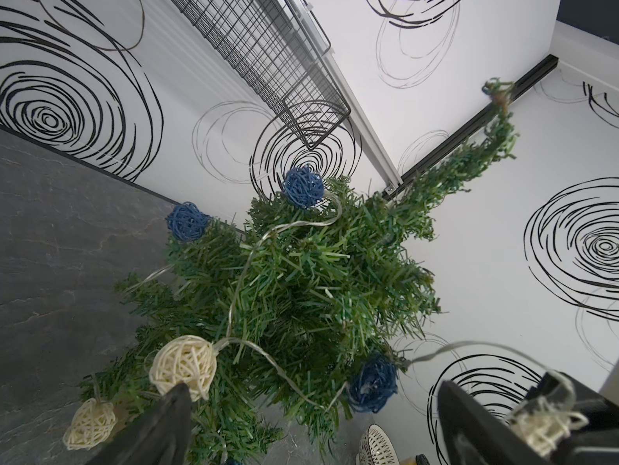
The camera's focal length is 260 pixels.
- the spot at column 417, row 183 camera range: 0.196 meters
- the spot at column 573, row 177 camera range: 0.655 meters
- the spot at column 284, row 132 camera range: 0.616 meters
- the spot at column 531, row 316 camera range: 0.621 meters
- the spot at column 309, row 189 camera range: 0.194 meters
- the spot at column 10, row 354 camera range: 0.254 meters
